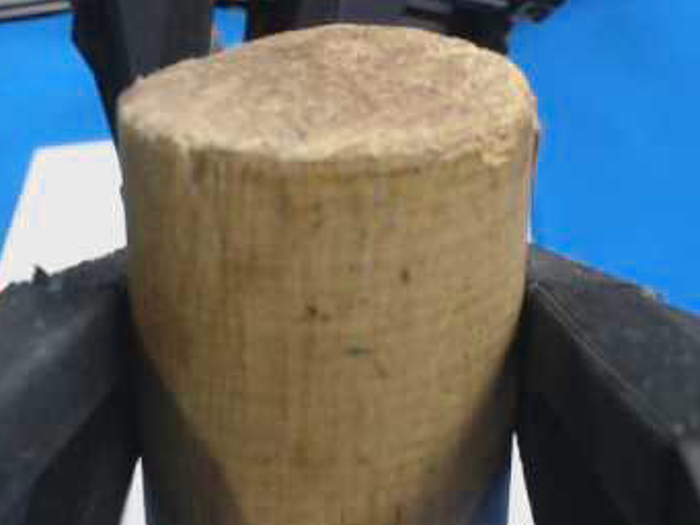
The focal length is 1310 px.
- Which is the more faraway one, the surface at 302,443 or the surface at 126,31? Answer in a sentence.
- The surface at 126,31 is the more distant one.
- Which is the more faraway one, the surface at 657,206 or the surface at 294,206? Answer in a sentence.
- The surface at 657,206 is the more distant one.
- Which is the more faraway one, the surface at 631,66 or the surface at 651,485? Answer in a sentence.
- The surface at 631,66 is the more distant one.
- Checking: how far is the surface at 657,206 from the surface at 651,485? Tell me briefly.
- Somewhere around 44.3 cm.
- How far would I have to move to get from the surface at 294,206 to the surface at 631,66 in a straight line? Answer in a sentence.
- My estimate is 51.3 cm.
